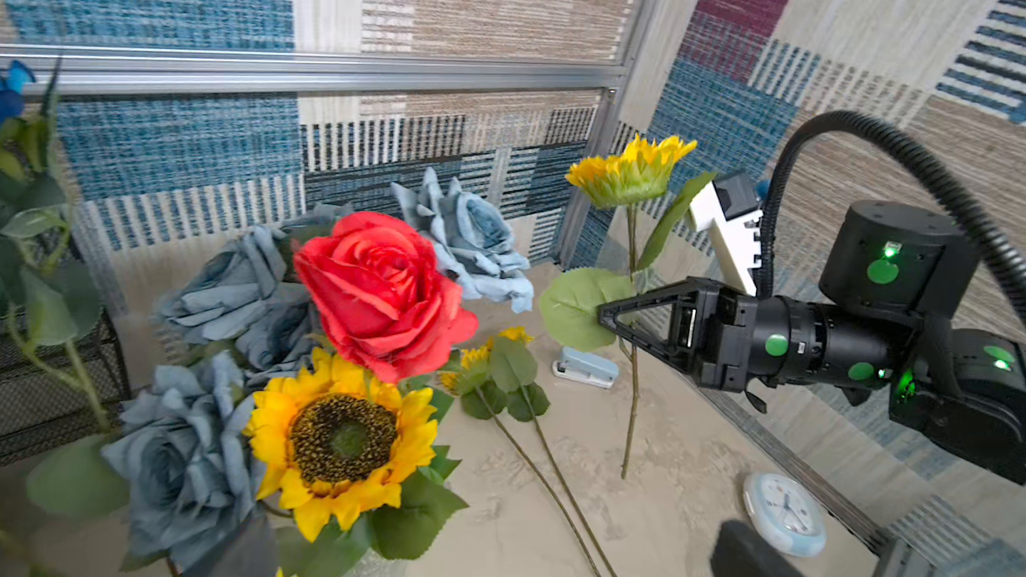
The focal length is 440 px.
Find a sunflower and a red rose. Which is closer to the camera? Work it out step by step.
Sunflower: pixel (338, 434), depth ≈ 22.3 cm
Red rose: pixel (390, 306), depth ≈ 18.9 cm
Comparison: 18.9 < 22.3
Closer to the camera: red rose
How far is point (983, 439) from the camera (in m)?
0.26
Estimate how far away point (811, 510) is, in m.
0.62
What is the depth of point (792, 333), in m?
0.31
